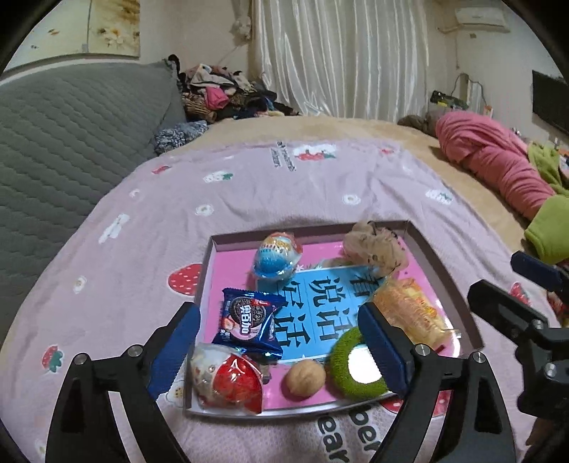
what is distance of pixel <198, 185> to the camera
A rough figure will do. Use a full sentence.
The distance between the lens and pixel <198, 185> is 0.47 m.
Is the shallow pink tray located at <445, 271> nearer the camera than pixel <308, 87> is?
Yes
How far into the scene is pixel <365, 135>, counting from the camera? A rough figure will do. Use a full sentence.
The estimated depth of pixel <365, 135> from the camera is 0.85 m.
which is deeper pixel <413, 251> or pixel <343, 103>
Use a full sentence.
Comparing pixel <343, 103> and pixel <413, 251>, the more distant object is pixel <343, 103>.
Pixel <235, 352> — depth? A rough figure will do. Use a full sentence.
The estimated depth of pixel <235, 352> from the camera is 0.16 m.
